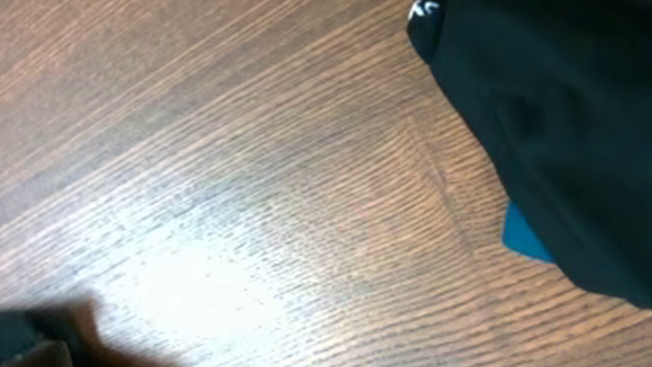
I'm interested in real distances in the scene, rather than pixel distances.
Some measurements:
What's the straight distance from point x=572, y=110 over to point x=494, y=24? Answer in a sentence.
The distance separating point x=572, y=110 and point x=494, y=24 is roughly 3.6 cm.
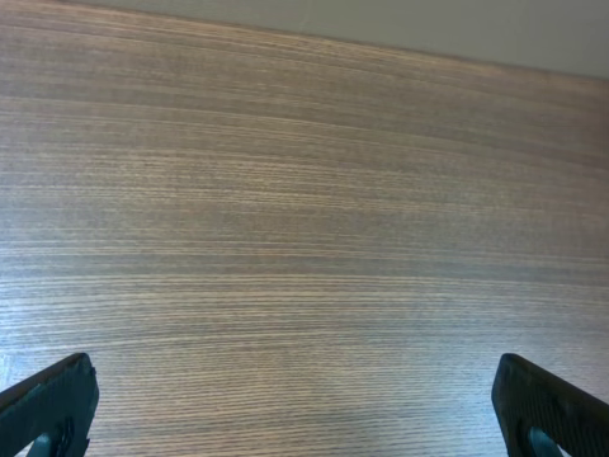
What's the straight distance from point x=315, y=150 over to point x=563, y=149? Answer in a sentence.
The distance separating point x=315, y=150 and point x=563, y=149 is roughly 26.4 cm.
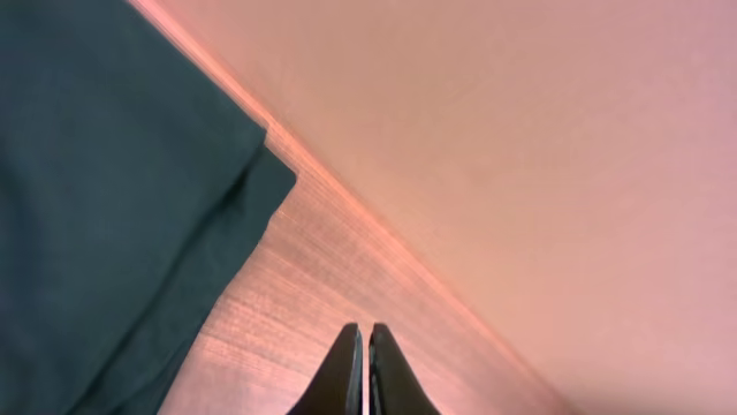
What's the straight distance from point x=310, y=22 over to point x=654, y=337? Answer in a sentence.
The distance separating point x=310, y=22 and point x=654, y=337 is roughly 51.9 cm.
